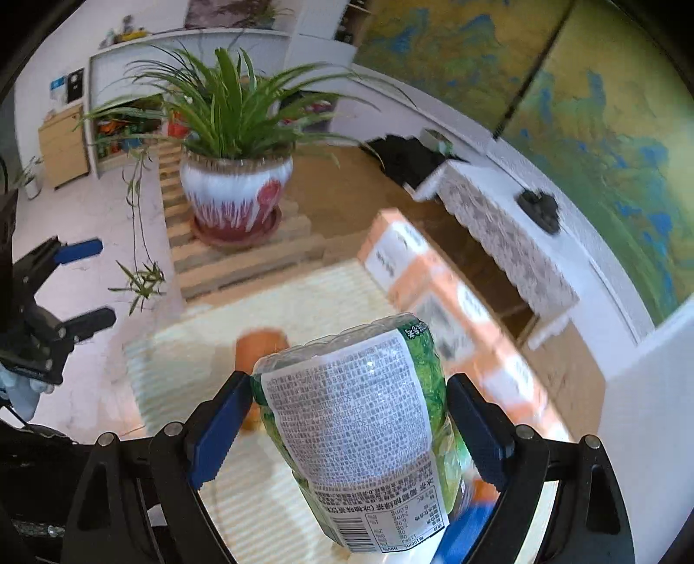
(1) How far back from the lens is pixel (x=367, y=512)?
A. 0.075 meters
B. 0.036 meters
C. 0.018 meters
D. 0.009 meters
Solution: A
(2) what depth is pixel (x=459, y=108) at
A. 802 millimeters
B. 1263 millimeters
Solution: B
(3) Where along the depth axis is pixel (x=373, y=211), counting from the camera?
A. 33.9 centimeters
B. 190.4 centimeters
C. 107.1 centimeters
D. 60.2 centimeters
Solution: C
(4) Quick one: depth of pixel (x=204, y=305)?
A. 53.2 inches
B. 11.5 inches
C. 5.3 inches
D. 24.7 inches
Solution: B
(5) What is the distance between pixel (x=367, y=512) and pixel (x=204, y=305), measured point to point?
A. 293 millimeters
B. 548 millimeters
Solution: A
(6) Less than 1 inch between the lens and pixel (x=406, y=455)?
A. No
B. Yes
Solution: A
